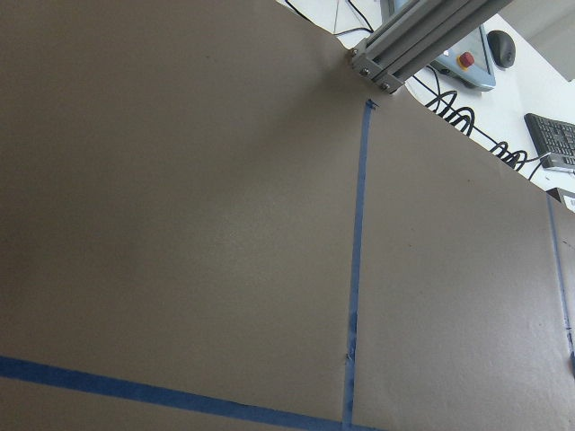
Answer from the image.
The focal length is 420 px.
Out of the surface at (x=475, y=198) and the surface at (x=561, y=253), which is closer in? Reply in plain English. In this photo, of the surface at (x=475, y=198) and the surface at (x=561, y=253), the one closer to the camera is the surface at (x=475, y=198).
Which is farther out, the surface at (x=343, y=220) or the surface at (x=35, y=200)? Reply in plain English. When the surface at (x=343, y=220) and the surface at (x=35, y=200) are compared by camera distance, the farther is the surface at (x=343, y=220).
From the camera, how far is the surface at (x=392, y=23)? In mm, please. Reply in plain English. Looking through the camera, the surface at (x=392, y=23) is about 439 mm away.
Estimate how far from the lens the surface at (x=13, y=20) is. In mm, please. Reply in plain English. The surface at (x=13, y=20) is at a depth of 283 mm.
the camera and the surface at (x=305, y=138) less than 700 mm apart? Yes
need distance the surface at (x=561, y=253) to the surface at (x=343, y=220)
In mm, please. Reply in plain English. Straight-line distance, the surface at (x=561, y=253) to the surface at (x=343, y=220): 453 mm.
